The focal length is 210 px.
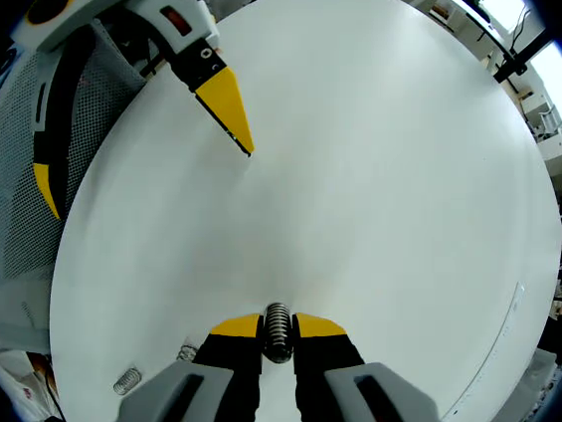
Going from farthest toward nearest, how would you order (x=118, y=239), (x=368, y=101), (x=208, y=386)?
(x=368, y=101), (x=118, y=239), (x=208, y=386)

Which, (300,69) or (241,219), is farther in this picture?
(300,69)

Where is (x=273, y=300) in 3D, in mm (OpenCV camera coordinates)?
(-6, 62, 138)

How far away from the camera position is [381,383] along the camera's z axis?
0.042 meters

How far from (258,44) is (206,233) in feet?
0.640

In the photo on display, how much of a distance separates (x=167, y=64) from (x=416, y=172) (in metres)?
0.273

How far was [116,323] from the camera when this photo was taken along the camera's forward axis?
0.412ft

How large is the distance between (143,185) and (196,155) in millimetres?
51

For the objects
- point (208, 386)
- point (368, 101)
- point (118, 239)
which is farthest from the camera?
point (368, 101)

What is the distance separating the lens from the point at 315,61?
16.8 cm

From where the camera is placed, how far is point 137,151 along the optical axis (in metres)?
0.147

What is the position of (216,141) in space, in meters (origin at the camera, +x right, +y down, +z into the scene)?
(-0.050, -0.054, 0.151)

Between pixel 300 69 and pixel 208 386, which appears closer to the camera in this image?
pixel 208 386

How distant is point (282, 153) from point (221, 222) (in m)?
0.067

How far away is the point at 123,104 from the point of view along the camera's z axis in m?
0.155

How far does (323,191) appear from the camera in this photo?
0.491 ft

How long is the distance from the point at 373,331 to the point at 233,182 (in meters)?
0.161

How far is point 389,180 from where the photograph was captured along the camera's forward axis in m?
0.154

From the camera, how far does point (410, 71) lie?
177 millimetres

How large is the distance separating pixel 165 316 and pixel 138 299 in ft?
0.092

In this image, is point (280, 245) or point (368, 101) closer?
point (280, 245)

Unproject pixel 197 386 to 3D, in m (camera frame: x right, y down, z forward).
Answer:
(-0.025, 0.053, 0.043)

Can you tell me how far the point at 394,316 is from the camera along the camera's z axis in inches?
5.49
